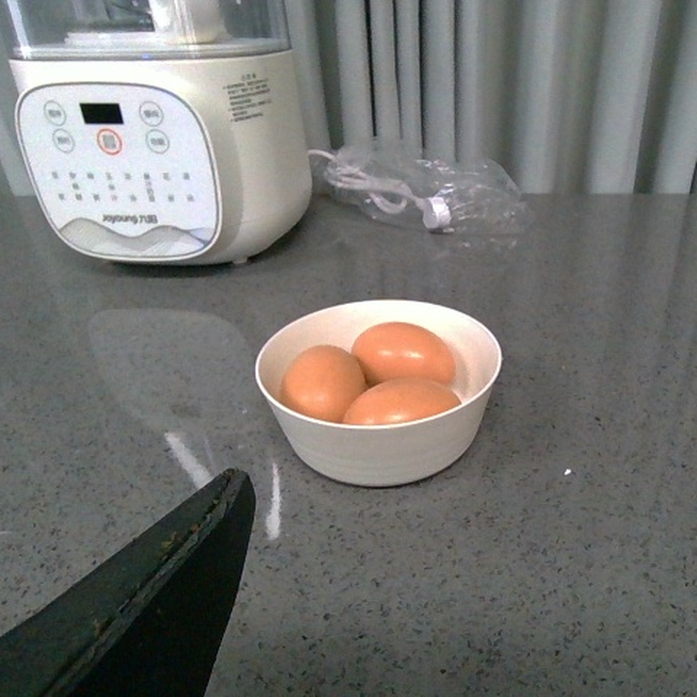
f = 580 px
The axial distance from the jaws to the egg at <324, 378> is 15.6 cm.
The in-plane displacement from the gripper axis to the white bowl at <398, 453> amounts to 2.2 cm left and 8.9 cm down.
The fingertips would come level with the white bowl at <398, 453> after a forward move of 11.6 cm.
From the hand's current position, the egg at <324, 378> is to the left.
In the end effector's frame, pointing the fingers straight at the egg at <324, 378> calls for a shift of 5.9 cm left and 7.7 cm down.
